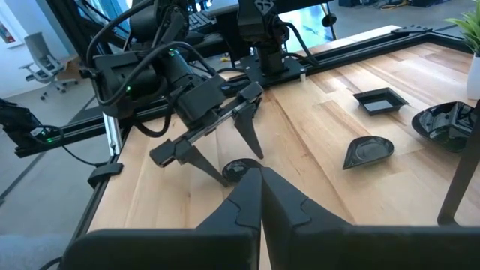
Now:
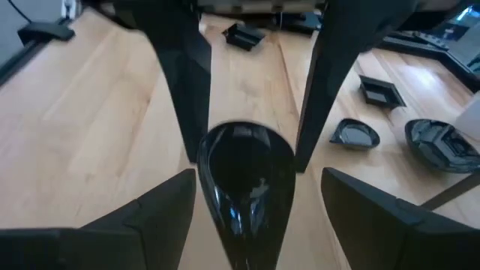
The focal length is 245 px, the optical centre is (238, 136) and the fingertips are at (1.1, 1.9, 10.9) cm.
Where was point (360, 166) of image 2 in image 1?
[386, 178]
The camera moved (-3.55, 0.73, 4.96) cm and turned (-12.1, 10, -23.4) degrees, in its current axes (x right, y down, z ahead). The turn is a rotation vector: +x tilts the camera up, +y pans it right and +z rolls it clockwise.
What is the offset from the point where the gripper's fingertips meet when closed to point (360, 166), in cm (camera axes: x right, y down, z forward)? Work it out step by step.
Same point in image 1: (386, 178)
Lens distortion: small
With the camera's turn undone = (386, 178) rotated by (12.1, -10, 23.4) degrees = (315, 167)
Disparity in x = 315 - 360 = -45 px
Pixels from centre = 315 - 238 = 77 px
Depth = (focal length * move right - pixels from centre * move ahead) / disparity = (245 * (-3.55) - 77 * 4.96) / (-45) = (-869.75 - 381.92) / (-45) = -1251.67 / (-45) = 27.8 cm
Right of the camera: about 14.0 cm
Down from the camera: about 3.5 cm
Offset = (right, down, depth) - fingertips = (14.0, 3.5, 27.8) - (1.1, 1.9, 10.9) = (12.9, 1.6, 16.9) cm
If I closed now, would that point be between the fingertips? no
